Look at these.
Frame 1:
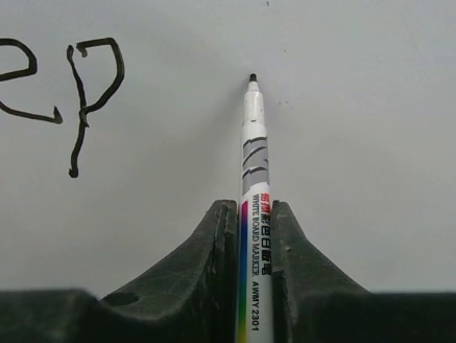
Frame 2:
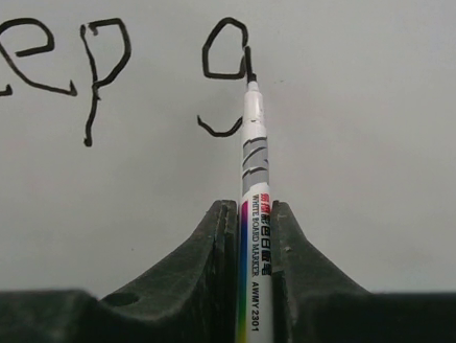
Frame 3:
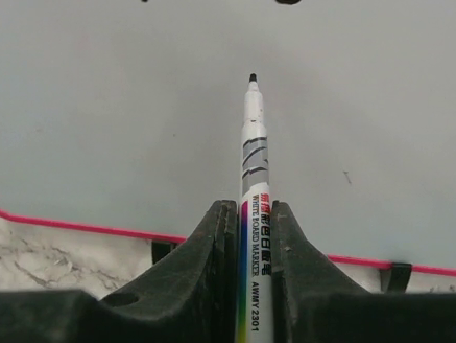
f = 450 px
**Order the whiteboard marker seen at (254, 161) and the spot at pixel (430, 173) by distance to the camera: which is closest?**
whiteboard marker seen at (254, 161)

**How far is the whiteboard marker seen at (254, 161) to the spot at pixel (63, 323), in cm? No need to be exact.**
12

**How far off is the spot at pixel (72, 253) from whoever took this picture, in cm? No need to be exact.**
34

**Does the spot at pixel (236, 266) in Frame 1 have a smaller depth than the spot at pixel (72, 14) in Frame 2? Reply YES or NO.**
YES

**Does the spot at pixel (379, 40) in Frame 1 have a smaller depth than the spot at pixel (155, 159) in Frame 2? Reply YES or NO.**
YES

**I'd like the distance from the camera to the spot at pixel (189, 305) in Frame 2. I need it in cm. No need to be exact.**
7

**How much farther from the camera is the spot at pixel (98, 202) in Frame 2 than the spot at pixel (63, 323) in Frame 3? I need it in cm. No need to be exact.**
23

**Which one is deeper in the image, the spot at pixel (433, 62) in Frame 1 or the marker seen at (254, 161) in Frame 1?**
spot at pixel (433, 62) in Frame 1

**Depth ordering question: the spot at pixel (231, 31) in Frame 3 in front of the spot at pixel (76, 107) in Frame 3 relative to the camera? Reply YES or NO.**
YES

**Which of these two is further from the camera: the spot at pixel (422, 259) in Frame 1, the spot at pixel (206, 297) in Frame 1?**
spot at pixel (422, 259) in Frame 1

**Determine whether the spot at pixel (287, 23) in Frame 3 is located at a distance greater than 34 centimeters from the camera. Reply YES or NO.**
NO

